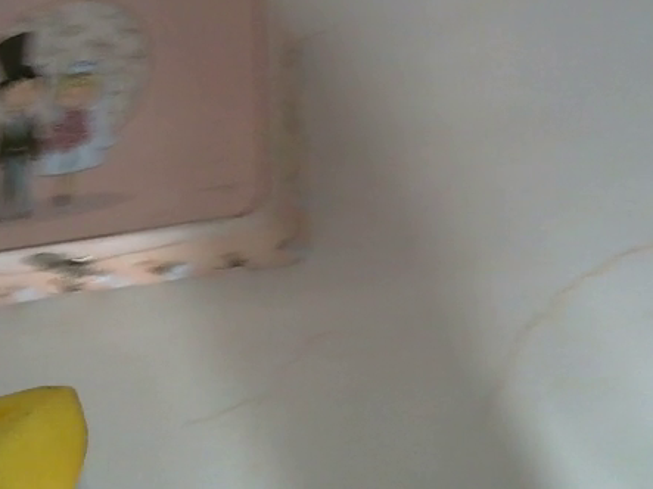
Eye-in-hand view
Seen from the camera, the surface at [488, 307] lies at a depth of 32.2 cm.
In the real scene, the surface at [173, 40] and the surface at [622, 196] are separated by 26.9 cm, point to point.
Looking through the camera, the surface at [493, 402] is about 30.7 cm away.
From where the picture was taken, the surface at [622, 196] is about 32.3 cm away.
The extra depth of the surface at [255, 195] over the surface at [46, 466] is 18.3 cm.
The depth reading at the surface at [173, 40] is 31.7 cm.
